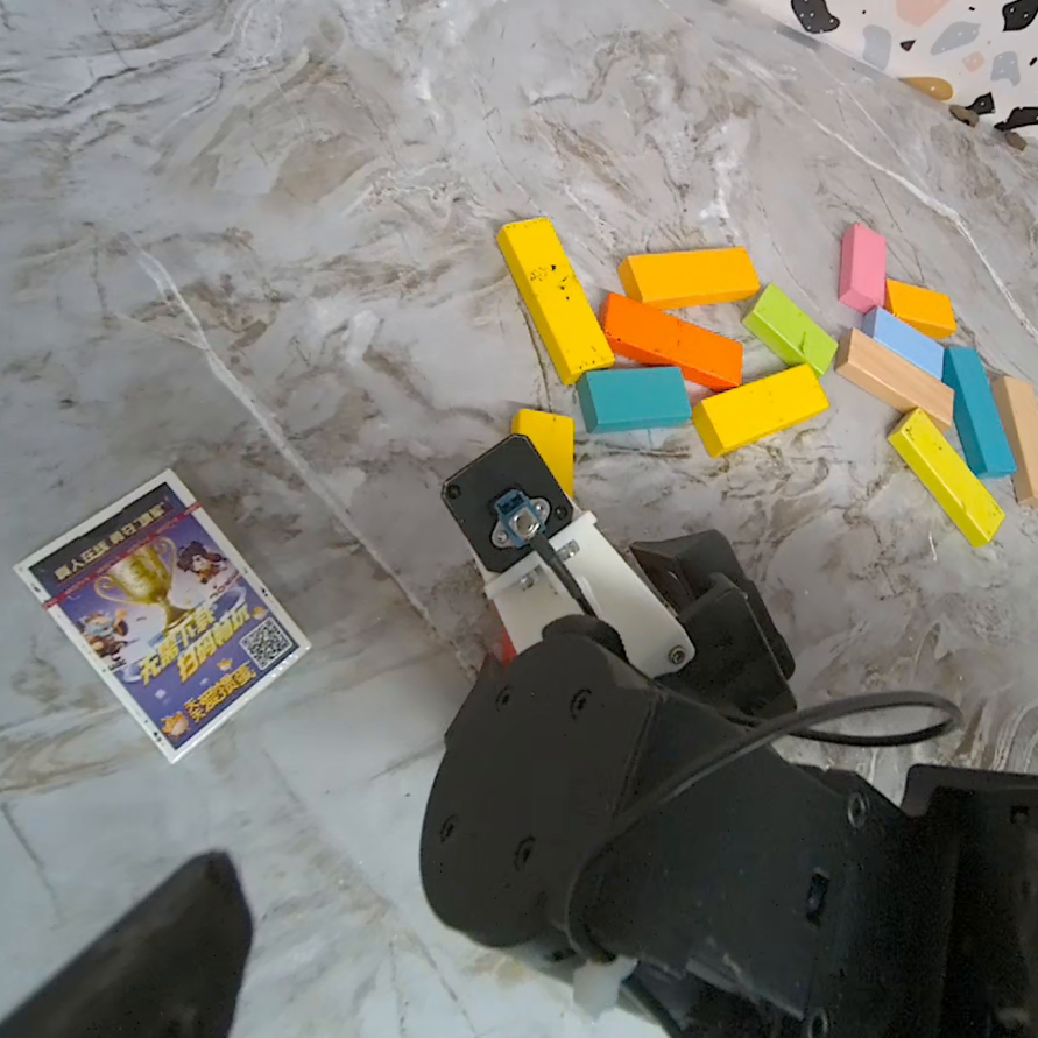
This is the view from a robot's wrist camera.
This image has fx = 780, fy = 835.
The printed card located at (163, 611) is how far from the camera (inches)?
11.6
how long the printed card located at (163, 611) in real life
Answer in inches.
3.4
